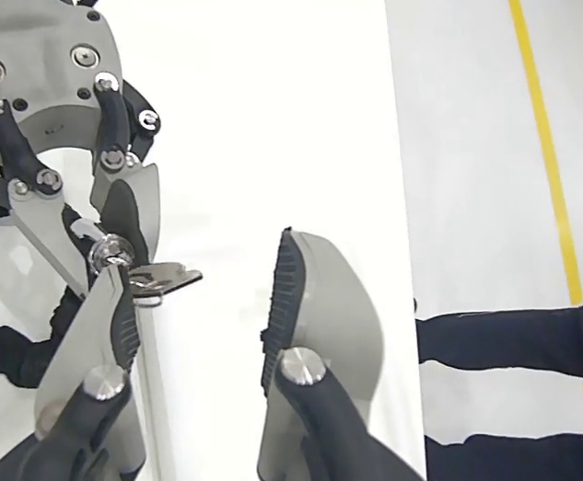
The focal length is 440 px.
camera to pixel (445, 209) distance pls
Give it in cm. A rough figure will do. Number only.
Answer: 150
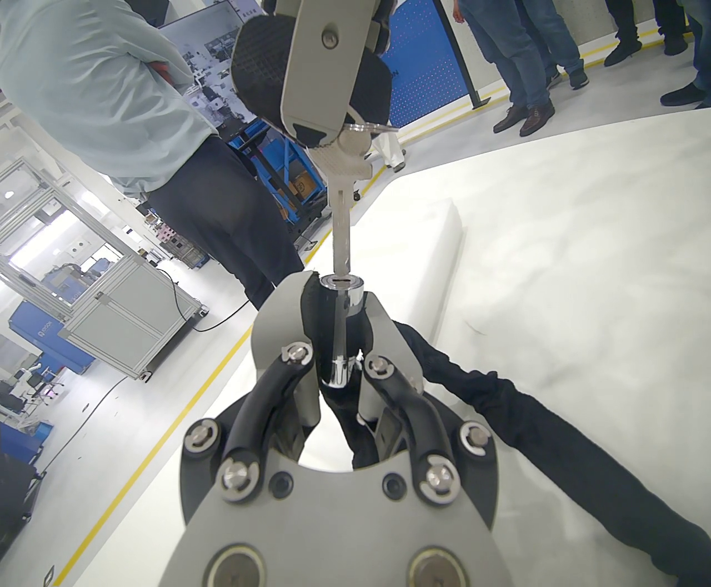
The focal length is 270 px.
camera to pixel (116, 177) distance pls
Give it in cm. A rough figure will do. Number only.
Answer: 72
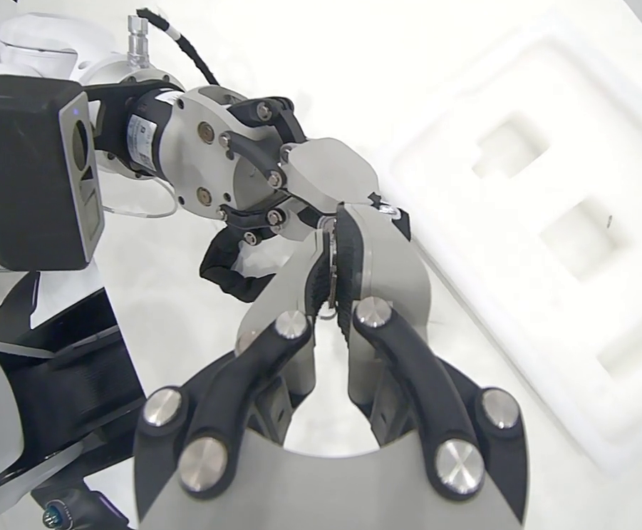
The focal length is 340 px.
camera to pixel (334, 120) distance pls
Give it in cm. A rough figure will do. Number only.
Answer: 32
